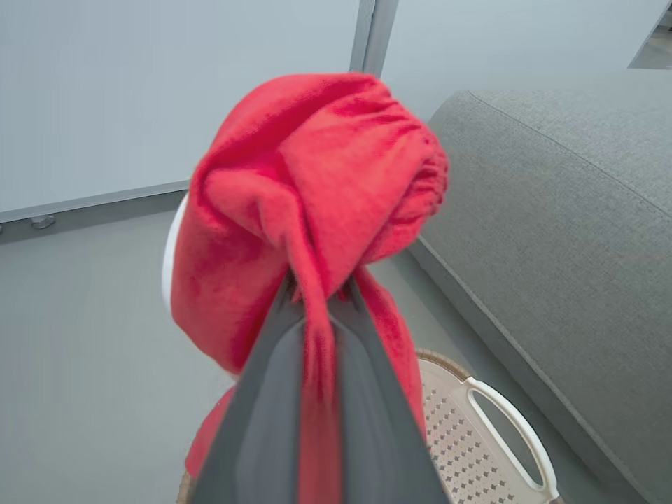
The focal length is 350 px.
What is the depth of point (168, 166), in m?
0.612
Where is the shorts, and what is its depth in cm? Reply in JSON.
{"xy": [308, 209], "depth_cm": 8.4}
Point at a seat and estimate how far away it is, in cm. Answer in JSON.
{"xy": [596, 246], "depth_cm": 32.5}
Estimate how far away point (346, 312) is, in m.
0.080
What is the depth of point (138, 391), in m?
0.450
